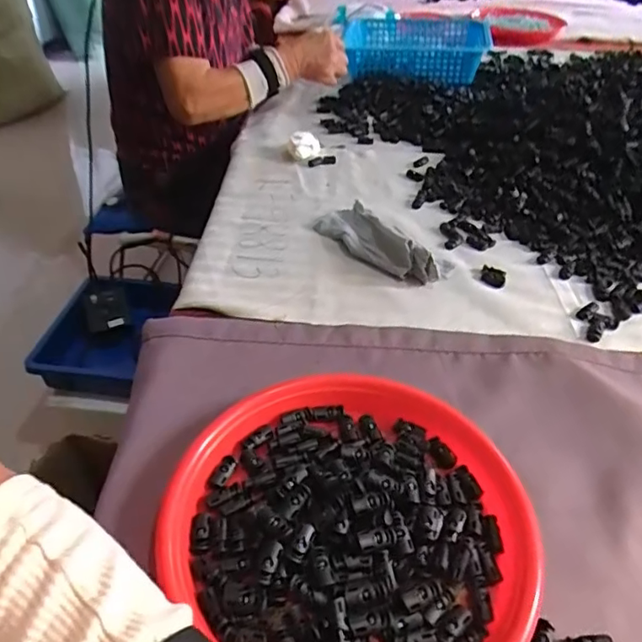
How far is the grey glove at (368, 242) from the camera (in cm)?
66.1
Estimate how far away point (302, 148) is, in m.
0.833
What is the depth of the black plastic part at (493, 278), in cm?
64.3
